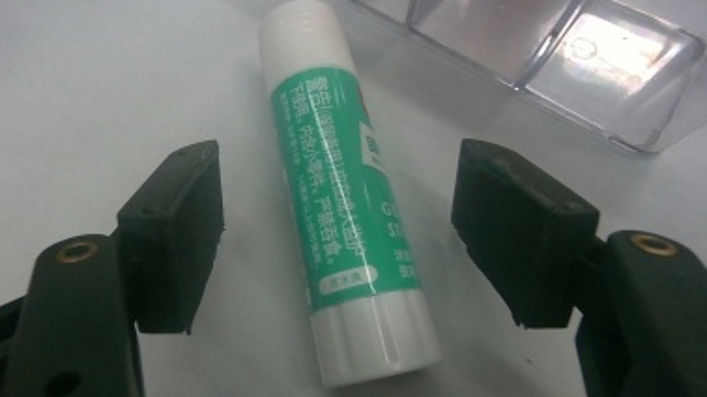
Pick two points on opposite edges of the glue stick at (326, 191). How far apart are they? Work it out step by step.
True span ≈ 2.2 cm
Opposite edges: (293, 200), (387, 177)
Span in pixels = sqrt((387 - 293)^2 + (200 - 177)^2) = 97 px
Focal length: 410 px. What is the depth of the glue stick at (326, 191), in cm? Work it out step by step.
Distance = focal length * true span / span in pixels = 410 * 2.2 / 97 = 9.3 cm
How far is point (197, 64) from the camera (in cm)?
13.7
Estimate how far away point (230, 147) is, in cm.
12.2
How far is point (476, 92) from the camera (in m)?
0.129
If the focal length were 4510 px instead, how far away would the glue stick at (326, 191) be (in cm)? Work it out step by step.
Distance = focal length * true span / span in pixels = 4510 * 2.2 / 97 = 102.3 cm
